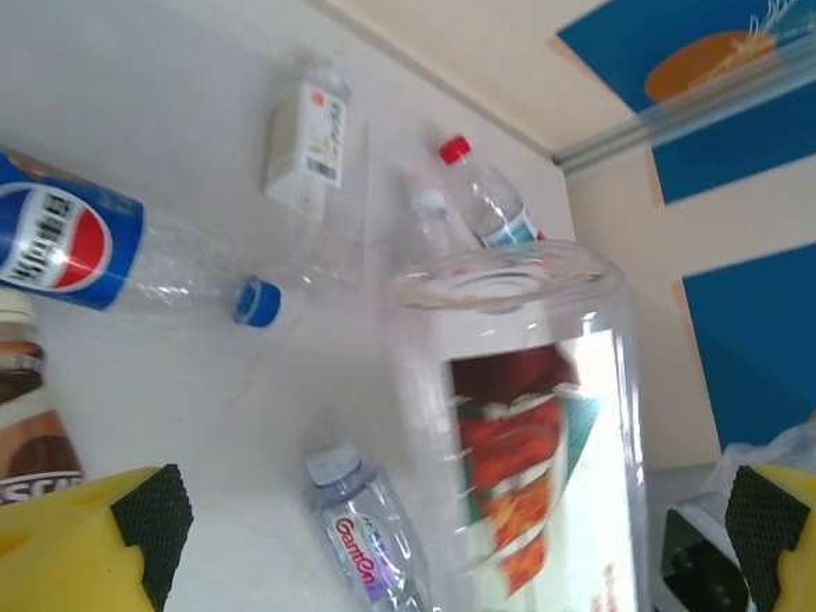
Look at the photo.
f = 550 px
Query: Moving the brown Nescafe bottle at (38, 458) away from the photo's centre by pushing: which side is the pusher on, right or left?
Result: right
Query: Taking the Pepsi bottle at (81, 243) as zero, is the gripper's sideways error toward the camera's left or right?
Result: right
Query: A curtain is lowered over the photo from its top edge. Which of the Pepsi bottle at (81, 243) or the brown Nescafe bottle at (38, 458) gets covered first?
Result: the Pepsi bottle
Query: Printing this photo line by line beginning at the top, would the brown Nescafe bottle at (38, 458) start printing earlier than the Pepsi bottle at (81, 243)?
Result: no
